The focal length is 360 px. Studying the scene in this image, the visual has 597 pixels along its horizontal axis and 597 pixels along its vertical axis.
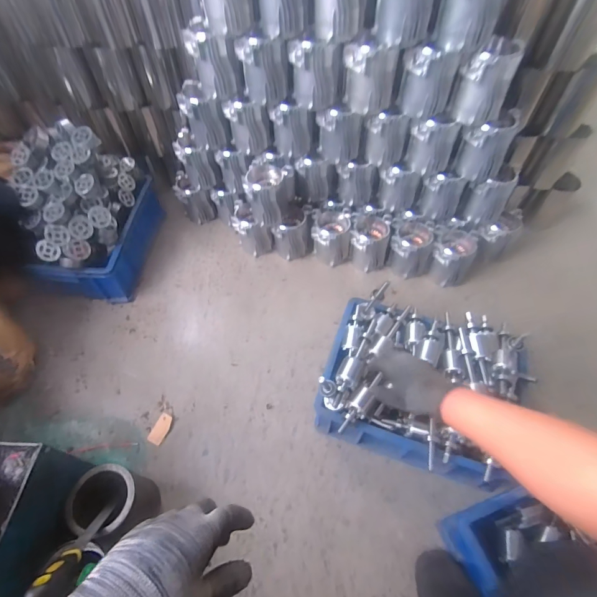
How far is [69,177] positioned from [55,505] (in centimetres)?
69.6

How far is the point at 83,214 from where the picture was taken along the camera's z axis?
893 millimetres

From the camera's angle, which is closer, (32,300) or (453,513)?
(453,513)

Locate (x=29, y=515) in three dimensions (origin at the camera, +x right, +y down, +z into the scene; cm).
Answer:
(-40.3, 32.4, 53.5)

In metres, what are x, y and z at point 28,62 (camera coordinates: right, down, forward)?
(-0.743, -0.650, 0.985)

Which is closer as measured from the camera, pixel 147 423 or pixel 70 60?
pixel 147 423

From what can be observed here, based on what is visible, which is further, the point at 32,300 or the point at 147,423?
the point at 32,300

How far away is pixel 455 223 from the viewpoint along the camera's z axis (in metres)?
1.028

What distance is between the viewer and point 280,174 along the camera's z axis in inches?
37.60

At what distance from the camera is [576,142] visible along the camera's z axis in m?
0.959

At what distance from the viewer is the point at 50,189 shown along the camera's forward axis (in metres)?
0.858

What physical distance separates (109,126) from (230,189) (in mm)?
434

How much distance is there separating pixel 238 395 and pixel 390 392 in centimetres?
41.1

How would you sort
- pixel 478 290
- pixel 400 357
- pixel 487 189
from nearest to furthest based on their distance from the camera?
pixel 400 357, pixel 487 189, pixel 478 290

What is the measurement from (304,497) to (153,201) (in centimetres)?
96.2

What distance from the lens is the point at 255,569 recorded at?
0.673 m

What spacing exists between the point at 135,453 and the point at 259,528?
31.6 cm

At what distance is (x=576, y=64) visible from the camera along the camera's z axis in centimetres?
80.8

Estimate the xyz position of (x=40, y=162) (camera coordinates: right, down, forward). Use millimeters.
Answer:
(-624, -329, 865)

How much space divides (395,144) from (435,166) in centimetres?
11.3

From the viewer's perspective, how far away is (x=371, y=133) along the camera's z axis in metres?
0.872

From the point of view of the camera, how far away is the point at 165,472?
0.774 meters

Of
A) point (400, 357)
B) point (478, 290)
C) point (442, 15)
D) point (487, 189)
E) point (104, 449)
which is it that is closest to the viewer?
point (400, 357)
